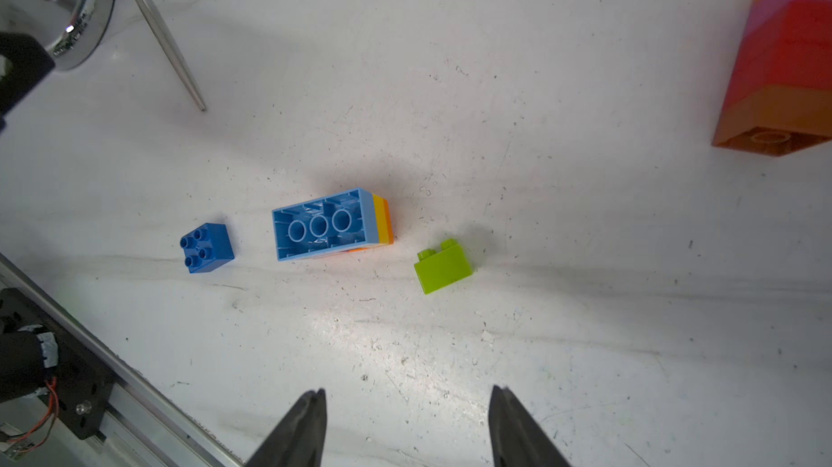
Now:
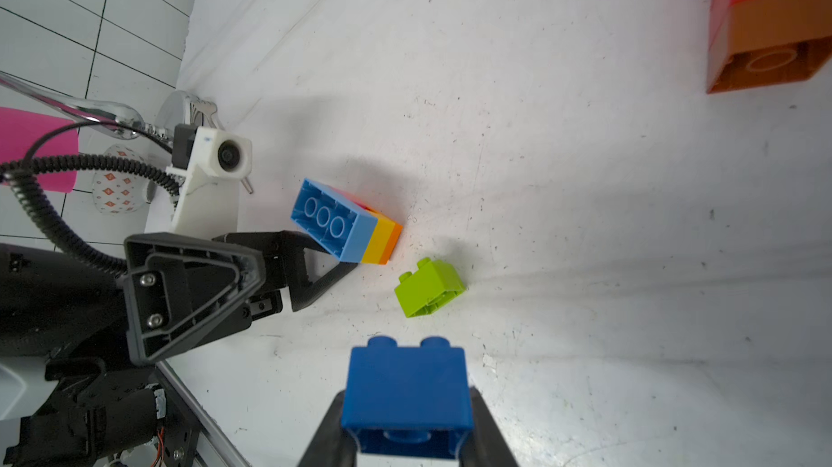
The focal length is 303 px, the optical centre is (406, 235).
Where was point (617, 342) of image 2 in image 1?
[600, 332]
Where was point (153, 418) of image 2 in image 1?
[38, 367]
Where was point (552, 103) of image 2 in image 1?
[586, 113]
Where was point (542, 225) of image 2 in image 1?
[556, 225]
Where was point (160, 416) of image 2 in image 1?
[49, 365]
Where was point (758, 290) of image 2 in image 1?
[706, 306]
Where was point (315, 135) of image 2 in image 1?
[306, 62]
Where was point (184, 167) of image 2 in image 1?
moved
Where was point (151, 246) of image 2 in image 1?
moved
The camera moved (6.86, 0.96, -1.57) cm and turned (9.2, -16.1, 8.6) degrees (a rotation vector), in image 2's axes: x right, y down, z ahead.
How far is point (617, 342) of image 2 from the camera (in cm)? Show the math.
Match in image 1: (600, 332)
Lens distortion: small
Without the rotation = (600, 332) rotated by (-9.2, 16.1, -8.6) degrees = (798, 378)
Shift in x = 798 - 617 = 181 px
Pixels from centre = 798 - 406 = 392 px
Depth = (focal length * move right - pixels from centre * move ahead) / shift = (303 * 6.86 - 392 * (-1.57)) / 181 = (2078.58 - (-615.44)) / 181 = 2694.02 / 181 = 14.9 cm
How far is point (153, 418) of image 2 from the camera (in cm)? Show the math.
Match in image 1: (38, 367)
Lens distortion: small, but non-square pixels can throw off triangulation
Depth by eye ~ 37.1 cm
